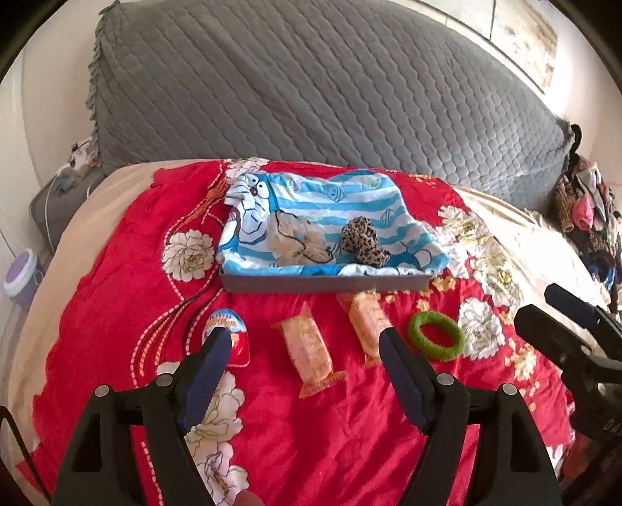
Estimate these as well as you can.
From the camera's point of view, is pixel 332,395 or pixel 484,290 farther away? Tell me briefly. Of pixel 484,290 and pixel 332,395, the more distant from the viewpoint is pixel 484,290.
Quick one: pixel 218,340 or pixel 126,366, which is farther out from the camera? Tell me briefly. Seen from the camera, of pixel 126,366 and pixel 218,340 the further one is pixel 126,366.
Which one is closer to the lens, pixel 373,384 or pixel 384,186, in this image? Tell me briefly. Between pixel 373,384 and pixel 384,186, the one that comes first in depth is pixel 373,384.
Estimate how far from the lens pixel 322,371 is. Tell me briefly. The camera sees pixel 322,371 at a depth of 23.1 centimeters.
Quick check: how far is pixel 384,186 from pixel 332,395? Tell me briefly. Between pixel 384,186 and pixel 332,395, the distance is 37.5 centimeters.
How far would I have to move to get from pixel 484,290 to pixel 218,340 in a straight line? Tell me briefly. Pixel 218,340 lies at a distance from pixel 484,290 of about 43.1 centimeters.
